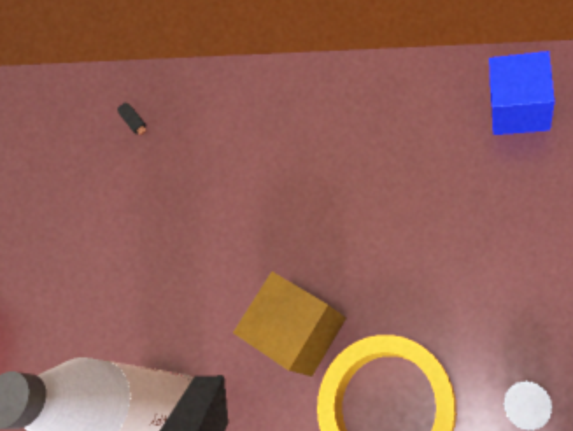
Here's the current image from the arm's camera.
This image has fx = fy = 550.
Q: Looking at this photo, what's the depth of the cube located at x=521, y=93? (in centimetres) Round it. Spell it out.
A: Forty-two centimetres.
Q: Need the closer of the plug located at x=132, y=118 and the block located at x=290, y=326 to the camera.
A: The block.
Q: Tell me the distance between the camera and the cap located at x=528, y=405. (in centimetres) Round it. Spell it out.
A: Thirty-six centimetres.
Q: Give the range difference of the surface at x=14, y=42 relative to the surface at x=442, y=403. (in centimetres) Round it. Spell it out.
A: One hundred fifty-two centimetres.
